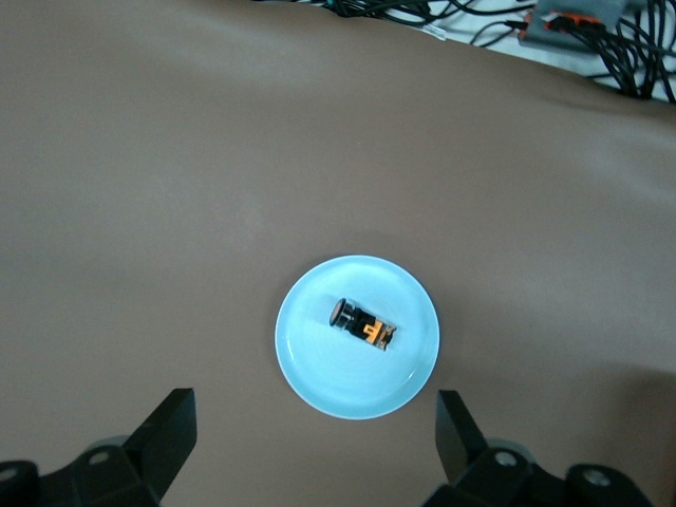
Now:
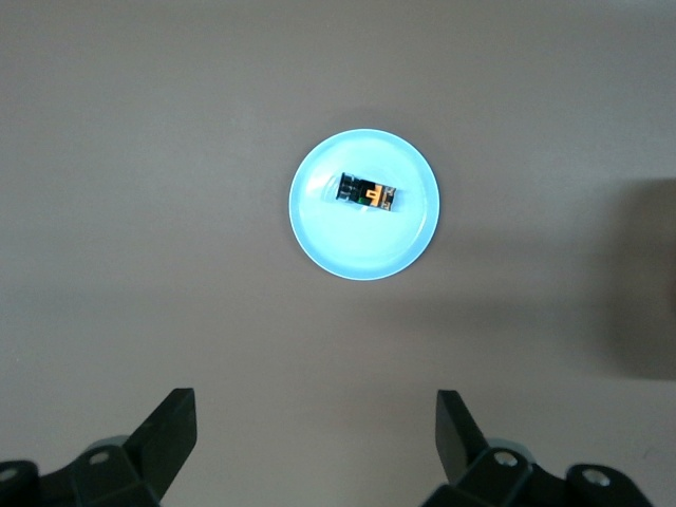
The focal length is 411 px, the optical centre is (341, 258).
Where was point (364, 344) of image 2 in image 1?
[325, 486]
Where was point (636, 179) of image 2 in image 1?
[638, 366]
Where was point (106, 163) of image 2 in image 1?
[86, 224]
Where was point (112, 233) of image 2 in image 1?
[70, 302]
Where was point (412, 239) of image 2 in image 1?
[401, 382]
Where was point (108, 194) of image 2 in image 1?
[78, 258]
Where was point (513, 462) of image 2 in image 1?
on the gripper
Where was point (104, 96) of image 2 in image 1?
[105, 155]
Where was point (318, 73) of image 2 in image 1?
[339, 187]
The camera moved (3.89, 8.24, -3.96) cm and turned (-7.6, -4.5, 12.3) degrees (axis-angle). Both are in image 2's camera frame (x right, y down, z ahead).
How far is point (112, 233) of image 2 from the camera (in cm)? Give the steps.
In image 1: (70, 302)
Lens distortion: small
Corrected for the turn = (70, 302) rotated by (7.6, 4.5, -12.3) degrees = (126, 297)
Disparity in y = 297 - 233 = 64 px
Pixels from centre = 297 - 258 = 39 px
Depth = (focal length * move down - pixels from centre * move ahead) / disparity = (411 * 8.24 - 39 * (-3.96)) / 64 = (3386.64 - (-154.44)) / 64 = 3541.08 / 64 = 55.3 cm
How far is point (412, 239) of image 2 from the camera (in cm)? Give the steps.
In image 1: (401, 382)
Lens distortion: small
Corrected for the turn = (401, 382) rotated by (7.6, 4.5, -12.3) degrees = (451, 308)
Disparity in y = 308 - 239 = 69 px
Pixels from centre = 308 - 258 = 50 px
Depth = (focal length * move down - pixels from centre * move ahead) / disparity = (411 * 8.24 - 50 * (-3.96)) / 69 = (3386.64 - (-198)) / 69 = 3584.64 / 69 = 52.0 cm
